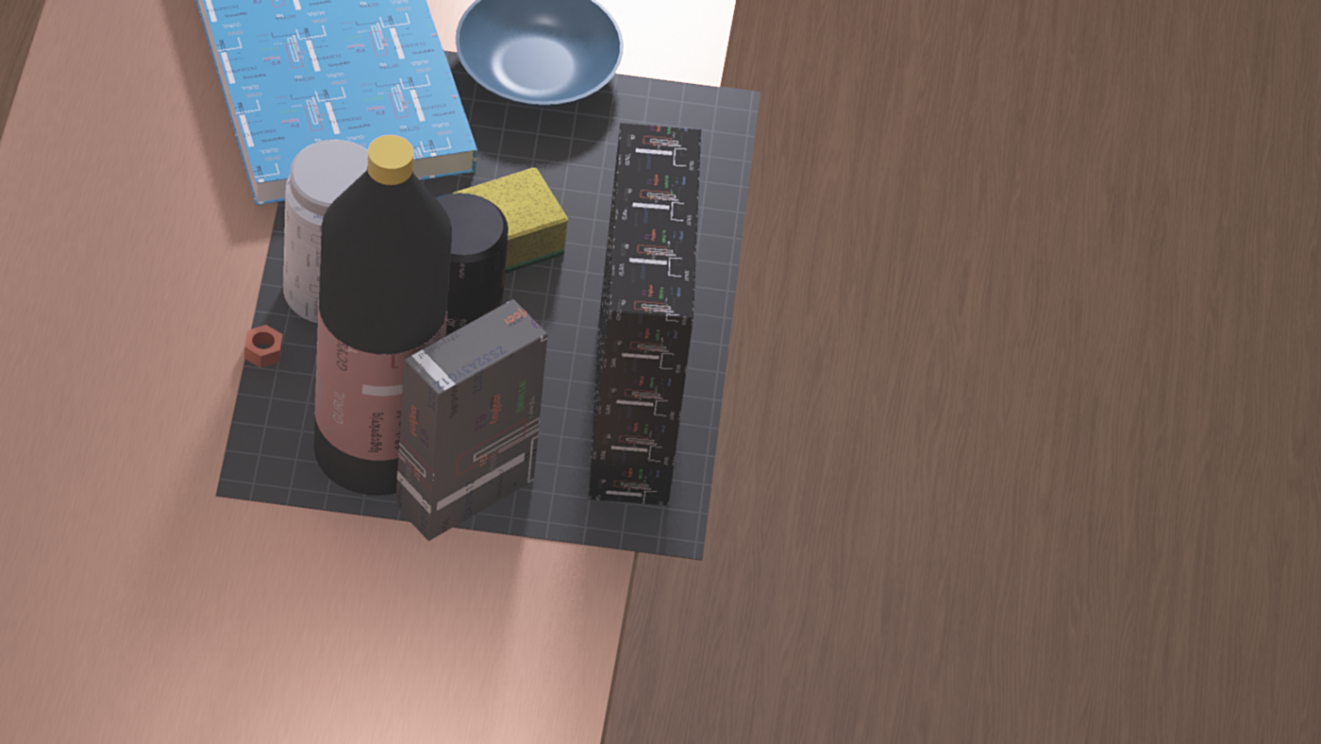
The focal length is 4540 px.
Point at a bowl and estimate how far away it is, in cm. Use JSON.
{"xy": [540, 49], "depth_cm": 348.2}
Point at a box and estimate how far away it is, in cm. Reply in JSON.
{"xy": [470, 419], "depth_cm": 310.1}
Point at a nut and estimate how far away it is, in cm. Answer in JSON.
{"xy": [266, 338], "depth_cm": 327.4}
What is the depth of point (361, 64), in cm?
342.8
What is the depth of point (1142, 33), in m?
4.533
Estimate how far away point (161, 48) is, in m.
3.457
